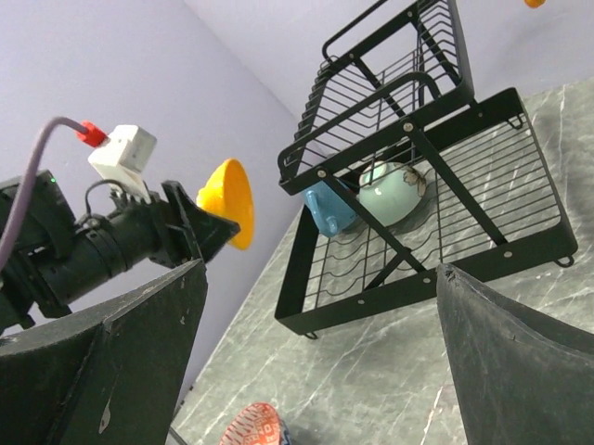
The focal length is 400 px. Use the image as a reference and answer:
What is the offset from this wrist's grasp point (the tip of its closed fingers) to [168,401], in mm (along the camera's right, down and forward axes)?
(-45, 34, -29)

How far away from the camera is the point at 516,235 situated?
1.539ft

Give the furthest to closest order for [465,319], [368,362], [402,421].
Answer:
1. [368,362]
2. [402,421]
3. [465,319]

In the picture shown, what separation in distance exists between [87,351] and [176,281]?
0.04m

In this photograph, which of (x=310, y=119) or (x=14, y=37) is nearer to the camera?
(x=310, y=119)

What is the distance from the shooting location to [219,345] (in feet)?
2.67

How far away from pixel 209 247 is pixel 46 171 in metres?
0.17

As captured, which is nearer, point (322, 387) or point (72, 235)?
point (72, 235)

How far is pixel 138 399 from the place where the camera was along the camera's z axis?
10.3 centimetres

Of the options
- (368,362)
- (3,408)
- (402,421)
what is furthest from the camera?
(368,362)

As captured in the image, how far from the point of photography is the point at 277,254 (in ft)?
2.92

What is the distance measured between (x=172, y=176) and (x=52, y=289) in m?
0.50

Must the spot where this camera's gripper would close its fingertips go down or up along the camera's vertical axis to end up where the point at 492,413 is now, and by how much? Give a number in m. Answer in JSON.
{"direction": "down", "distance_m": 0.027}

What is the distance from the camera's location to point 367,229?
2.228 ft

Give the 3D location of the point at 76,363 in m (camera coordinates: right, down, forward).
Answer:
(-0.041, 0.027, 0.079)

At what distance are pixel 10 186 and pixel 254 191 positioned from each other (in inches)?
24.40

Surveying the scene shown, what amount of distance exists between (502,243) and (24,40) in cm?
82.0

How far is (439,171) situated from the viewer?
0.35 m

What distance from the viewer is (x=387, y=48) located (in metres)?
0.70

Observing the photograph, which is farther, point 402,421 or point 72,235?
point 402,421

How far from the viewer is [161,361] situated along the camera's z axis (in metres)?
0.12

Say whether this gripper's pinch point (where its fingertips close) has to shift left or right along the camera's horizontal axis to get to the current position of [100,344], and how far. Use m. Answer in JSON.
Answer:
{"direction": "left", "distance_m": 0.049}

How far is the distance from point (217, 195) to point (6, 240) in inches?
8.60

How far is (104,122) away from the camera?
2.573 ft

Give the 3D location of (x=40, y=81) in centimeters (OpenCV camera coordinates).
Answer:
(-44.2, -24.5, 73.3)

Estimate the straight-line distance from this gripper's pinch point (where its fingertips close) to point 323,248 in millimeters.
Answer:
585

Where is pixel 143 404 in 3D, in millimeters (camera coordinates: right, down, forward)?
(-38, 46, 105)
